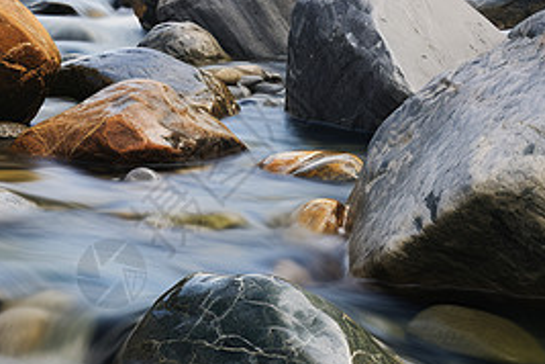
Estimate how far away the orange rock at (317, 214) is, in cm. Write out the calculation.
Opposite edges: (294, 216), (346, 216)
Physical span ≈ 28.1 cm
Apparent span = 346 - 294 = 52 px
Focal length ≈ 900 px
Distance = focal length · physical span / apparent span = 900 · 28.1 / 52 = 486.3 cm
